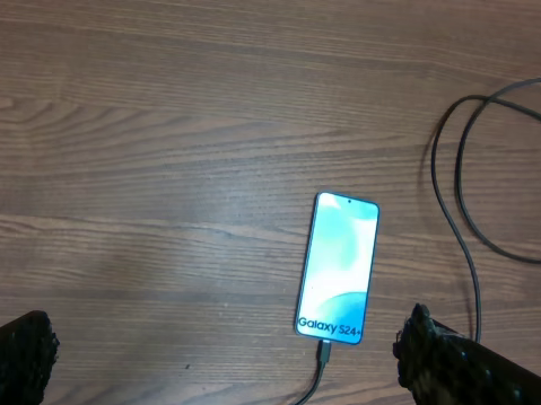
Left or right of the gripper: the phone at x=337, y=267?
right

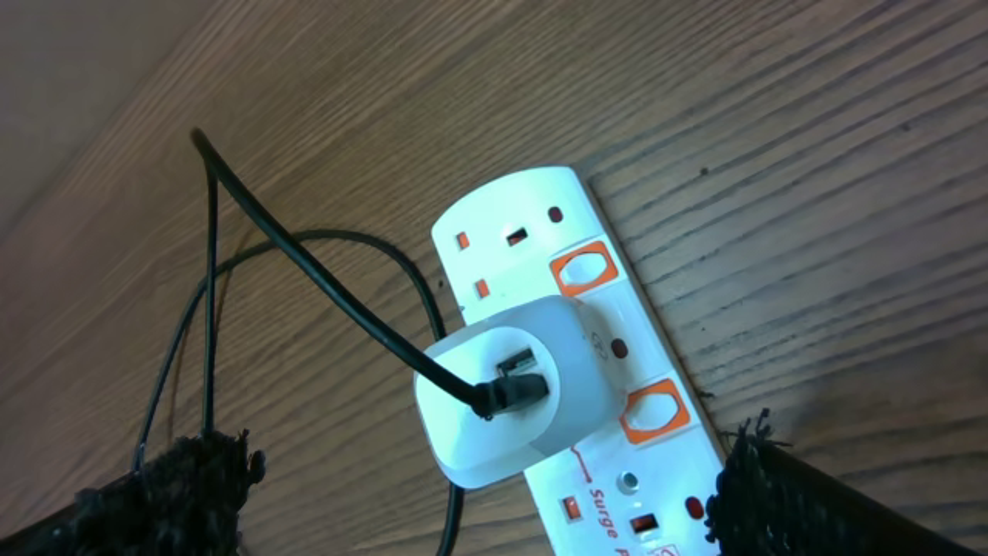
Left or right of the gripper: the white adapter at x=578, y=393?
right

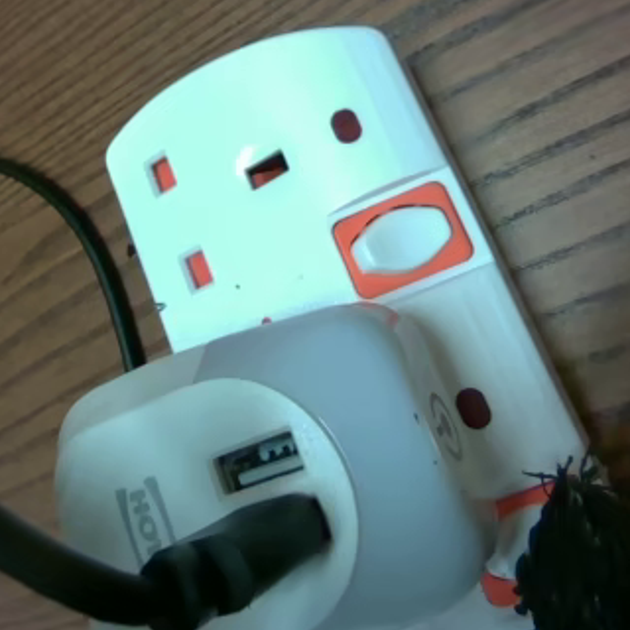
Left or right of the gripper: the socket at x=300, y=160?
right

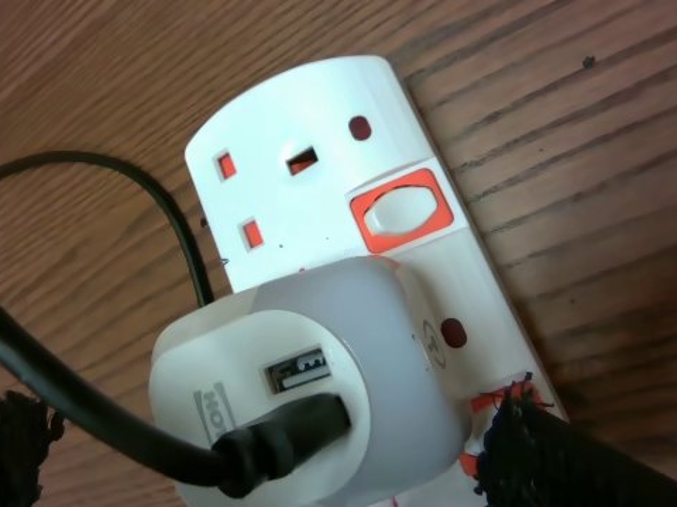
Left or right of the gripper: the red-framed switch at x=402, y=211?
right

